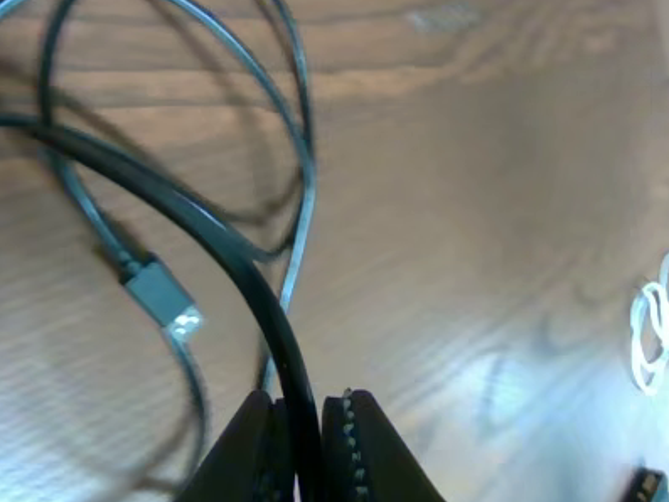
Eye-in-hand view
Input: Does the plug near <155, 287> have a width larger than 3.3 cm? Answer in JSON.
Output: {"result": false}
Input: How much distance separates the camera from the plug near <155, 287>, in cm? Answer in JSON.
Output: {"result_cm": 20.2}
